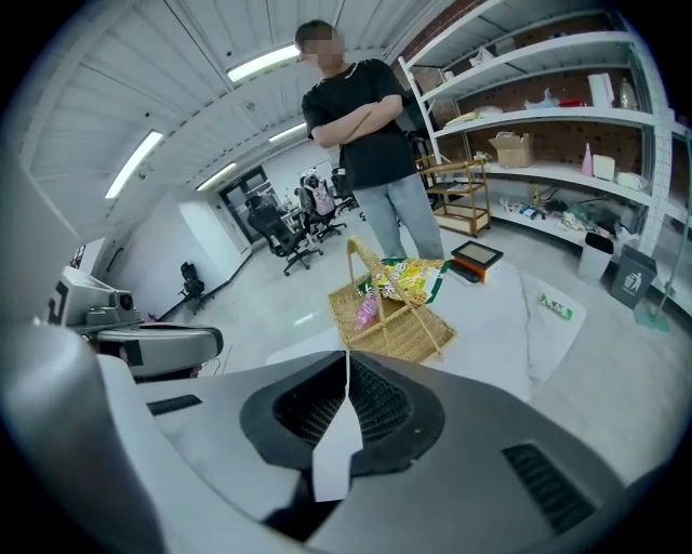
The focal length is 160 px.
### Say the depth of the spot at (477, 203).
1.4 meters

### I'd like the distance from the camera to the spot at (229, 315).
2.1 meters

### Checking: how far is the spot at (397, 301) from my camera right now?
0.3 meters

### Which one's further back, the spot at (474, 300) or the spot at (356, 166)?
the spot at (356, 166)

### Which one is farther, camera-wise: the spot at (250, 343) or the spot at (305, 152)?
the spot at (305, 152)

